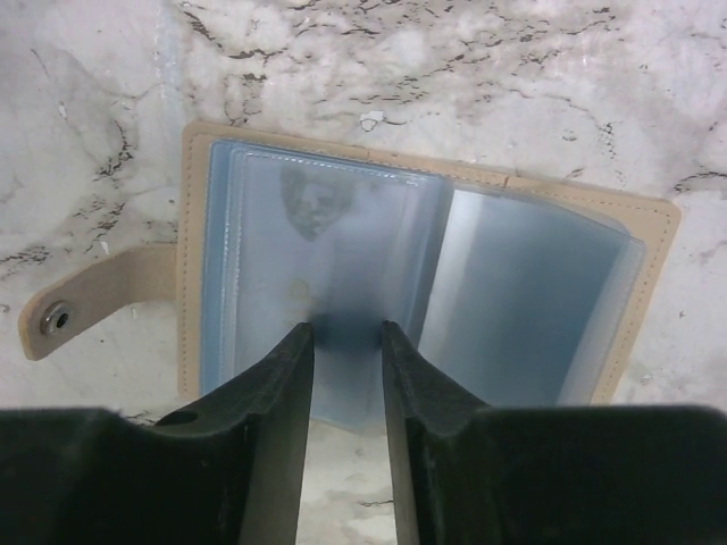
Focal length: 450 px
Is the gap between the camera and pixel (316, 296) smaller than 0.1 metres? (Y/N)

N

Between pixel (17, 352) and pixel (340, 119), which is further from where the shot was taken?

pixel (17, 352)

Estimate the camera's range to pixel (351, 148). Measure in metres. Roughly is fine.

0.14 metres

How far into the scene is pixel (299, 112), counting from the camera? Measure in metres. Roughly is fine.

0.14 metres

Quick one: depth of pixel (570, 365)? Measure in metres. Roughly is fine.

0.15 metres

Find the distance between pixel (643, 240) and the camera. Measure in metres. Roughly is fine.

0.14 metres

